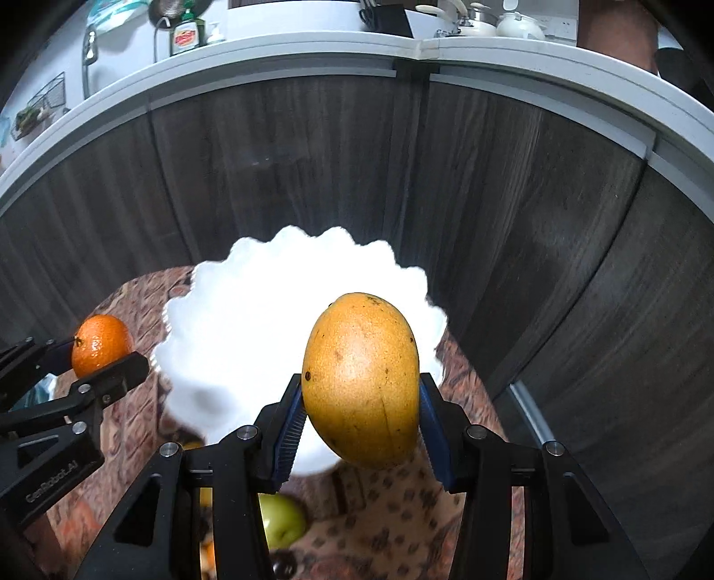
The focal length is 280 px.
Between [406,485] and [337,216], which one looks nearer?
[406,485]

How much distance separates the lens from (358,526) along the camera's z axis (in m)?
0.178

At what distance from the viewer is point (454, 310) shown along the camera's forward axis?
1.471 ft

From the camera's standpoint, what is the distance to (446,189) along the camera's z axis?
15.21 inches

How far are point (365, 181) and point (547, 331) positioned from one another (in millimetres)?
397

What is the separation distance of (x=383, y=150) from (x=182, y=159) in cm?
35.0

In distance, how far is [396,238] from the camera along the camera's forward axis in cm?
60.2

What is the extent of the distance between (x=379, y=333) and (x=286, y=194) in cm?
42.7

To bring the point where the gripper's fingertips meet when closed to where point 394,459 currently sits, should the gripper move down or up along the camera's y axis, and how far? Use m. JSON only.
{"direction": "down", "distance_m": 0.023}

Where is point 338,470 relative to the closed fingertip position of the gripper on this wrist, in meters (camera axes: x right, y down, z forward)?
(-0.021, 0.108, 0.084)

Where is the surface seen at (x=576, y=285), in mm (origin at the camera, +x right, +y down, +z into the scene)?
(214, -23, 210)

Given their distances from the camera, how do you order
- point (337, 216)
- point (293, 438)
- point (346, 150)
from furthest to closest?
point (337, 216), point (346, 150), point (293, 438)

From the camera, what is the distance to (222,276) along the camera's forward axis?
0.994 feet

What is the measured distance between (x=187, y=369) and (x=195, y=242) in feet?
1.028

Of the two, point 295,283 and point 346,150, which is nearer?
point 295,283

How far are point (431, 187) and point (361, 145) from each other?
143mm

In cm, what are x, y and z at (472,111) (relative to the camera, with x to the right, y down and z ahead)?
(14.6, -25.6, 26.9)

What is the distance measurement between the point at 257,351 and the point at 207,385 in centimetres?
7.0

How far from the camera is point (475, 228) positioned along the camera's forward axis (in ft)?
1.139

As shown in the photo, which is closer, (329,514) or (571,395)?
(329,514)

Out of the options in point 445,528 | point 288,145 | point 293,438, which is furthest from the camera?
point 288,145

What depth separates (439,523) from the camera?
168mm

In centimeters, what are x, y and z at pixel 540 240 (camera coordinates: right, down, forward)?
(19.3, -7.3, 24.4)

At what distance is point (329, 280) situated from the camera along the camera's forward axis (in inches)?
13.33

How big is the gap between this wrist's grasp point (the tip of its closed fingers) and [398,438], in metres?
0.040

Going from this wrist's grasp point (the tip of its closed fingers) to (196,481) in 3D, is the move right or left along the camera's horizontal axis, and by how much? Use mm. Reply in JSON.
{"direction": "left", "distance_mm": 48}

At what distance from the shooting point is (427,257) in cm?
50.2
